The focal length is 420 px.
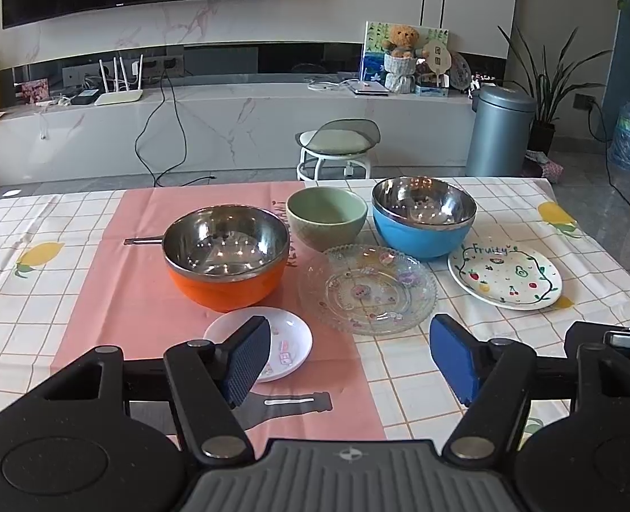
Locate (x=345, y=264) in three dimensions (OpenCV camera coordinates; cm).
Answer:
(3.6, 1.0, 49.0)

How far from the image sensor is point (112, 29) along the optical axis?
1474 millimetres

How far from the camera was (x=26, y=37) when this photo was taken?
1.41m

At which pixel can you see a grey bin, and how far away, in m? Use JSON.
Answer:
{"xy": [499, 130], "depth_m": 1.499}

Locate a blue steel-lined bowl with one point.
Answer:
[423,216]

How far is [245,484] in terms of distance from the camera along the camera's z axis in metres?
0.06

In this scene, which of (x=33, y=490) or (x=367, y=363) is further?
(x=367, y=363)

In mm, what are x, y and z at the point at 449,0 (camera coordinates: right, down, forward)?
(589, -1141, 1585)

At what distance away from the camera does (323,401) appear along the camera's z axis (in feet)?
1.11

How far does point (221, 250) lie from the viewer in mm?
432

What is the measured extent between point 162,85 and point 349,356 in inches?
64.00

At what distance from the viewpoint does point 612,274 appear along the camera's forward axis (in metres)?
0.48

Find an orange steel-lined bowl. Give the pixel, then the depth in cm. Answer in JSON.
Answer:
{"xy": [225, 261], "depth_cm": 42.4}

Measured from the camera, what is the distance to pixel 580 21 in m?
1.66

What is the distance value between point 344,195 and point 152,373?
0.46m

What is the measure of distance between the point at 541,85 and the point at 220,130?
59.79 inches

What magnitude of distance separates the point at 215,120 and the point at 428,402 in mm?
1449

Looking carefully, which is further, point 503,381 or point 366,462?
point 503,381

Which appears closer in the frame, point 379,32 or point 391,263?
point 391,263

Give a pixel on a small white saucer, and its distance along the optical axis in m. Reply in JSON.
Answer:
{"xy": [285, 340], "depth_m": 0.387}

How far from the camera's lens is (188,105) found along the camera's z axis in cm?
149.2

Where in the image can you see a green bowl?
(327,217)

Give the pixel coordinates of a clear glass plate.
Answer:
(367, 289)
